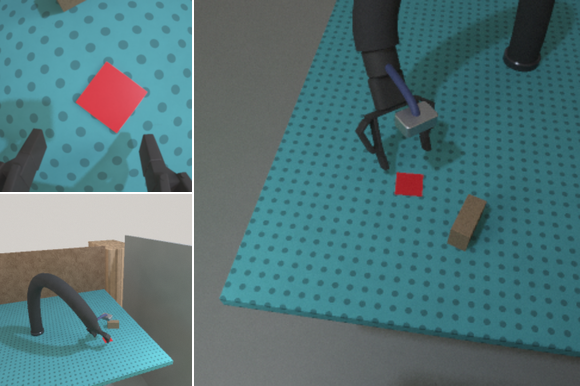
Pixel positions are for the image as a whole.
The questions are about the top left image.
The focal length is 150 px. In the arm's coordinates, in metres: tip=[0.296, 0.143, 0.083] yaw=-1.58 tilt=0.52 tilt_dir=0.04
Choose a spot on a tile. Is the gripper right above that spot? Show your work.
Tile: pixel (111, 97)
Going straight down, the gripper lands at: (94, 135)
Gap right in the picture ≈ 0.017 m
Gap up in the picture ≈ 0.040 m
Picture right, in the arm's axes = (cos(yaw), sin(yaw)) = (cos(-1.58), sin(-1.58)) = (-0.009, -1.000)
Picture up, in the arm's axes = (-sin(yaw), cos(yaw)) = (1.000, -0.009)
Move = gap right × picture right + gap up × picture up = 0.017 × (-0.009, -1.000) + 0.040 × (1.000, -0.009) = (0.040, -0.017) m
New position = tip + move = (0.296, 0.143) + (0.040, -0.017) = (0.336, 0.126) m
Distance to move = √(0.040² + (-0.017)²) = 0.043 m
Lined up (within 0.02 m)? 0.043 ≥ 0.02, so no
